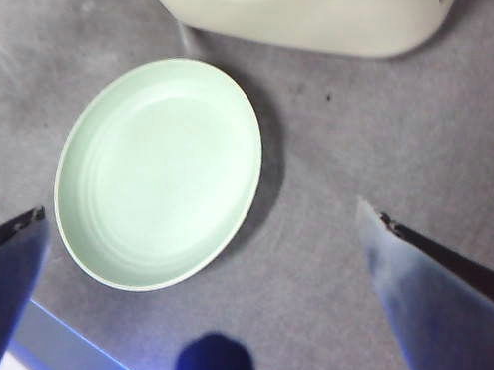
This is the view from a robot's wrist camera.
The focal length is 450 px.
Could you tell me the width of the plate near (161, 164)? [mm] Around 195 mm, I'd say.
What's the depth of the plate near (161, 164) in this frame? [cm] That's 39.3 cm.
